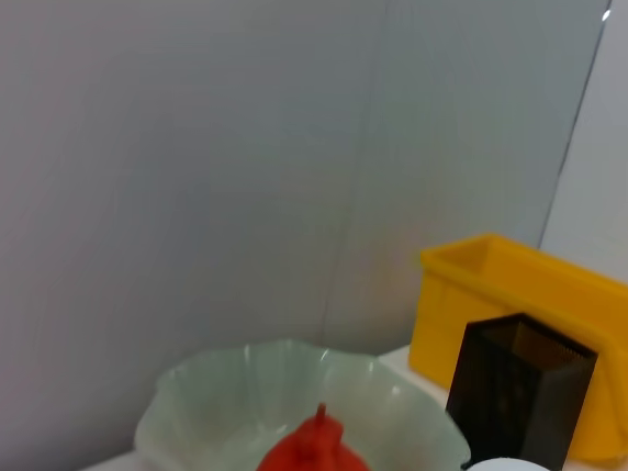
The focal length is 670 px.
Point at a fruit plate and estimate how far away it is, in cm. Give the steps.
Position in the image: (219, 394)
Opposite edges: (150, 405), (444, 405)
Apparent size = 444 - 150 = 294 px
Real size ≈ 20.4 cm
Distance = focal length · real size / apparent size = 670 · 20.4 / 294 = 46.5 cm
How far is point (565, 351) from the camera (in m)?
0.516
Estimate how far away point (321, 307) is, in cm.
62.8
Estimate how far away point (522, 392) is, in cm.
46.8
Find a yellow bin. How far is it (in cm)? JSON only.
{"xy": [548, 295], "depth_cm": 66.5}
